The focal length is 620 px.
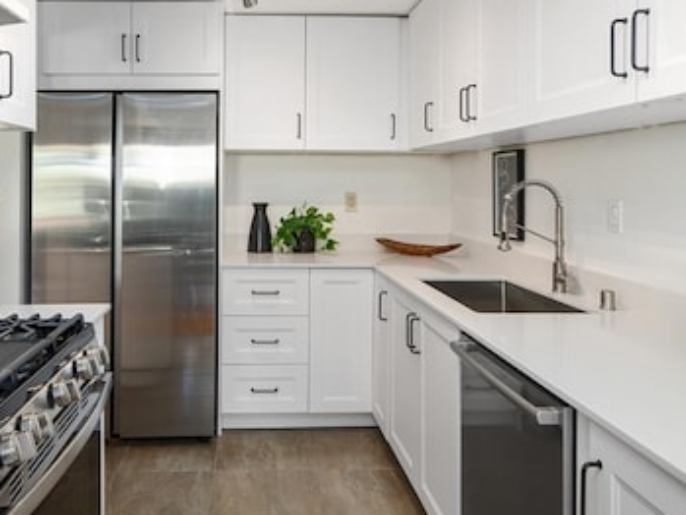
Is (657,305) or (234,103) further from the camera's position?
(234,103)

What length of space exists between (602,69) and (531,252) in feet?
4.27

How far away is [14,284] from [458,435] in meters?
2.27

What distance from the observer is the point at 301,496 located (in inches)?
104

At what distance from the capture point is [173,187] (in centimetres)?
304

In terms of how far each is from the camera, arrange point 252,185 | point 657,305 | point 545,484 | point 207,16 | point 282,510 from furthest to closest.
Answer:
point 252,185, point 207,16, point 282,510, point 657,305, point 545,484

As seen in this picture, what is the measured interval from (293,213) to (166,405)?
131 centimetres

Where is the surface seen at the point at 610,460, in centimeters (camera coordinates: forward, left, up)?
(122, -48, -37)

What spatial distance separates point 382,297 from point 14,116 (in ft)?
6.19

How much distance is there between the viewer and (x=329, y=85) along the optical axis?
11.0 ft

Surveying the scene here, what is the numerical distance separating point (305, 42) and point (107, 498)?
2.45 meters

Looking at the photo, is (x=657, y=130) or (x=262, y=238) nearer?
(x=657, y=130)

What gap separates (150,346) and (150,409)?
0.32 m

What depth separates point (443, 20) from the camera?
9.22 feet

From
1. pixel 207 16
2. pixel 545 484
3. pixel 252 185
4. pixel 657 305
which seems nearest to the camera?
pixel 545 484

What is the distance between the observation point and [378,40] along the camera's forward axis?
3393 mm

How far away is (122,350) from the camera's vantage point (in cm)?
305

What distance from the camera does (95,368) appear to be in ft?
5.02

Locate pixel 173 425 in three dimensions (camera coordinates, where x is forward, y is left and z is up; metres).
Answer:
(3.12, 0.88, -0.86)

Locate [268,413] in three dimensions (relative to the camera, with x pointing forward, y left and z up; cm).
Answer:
(329, 41, -82)

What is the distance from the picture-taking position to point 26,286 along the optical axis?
295cm

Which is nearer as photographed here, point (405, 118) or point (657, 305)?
point (657, 305)

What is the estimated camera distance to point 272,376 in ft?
10.7
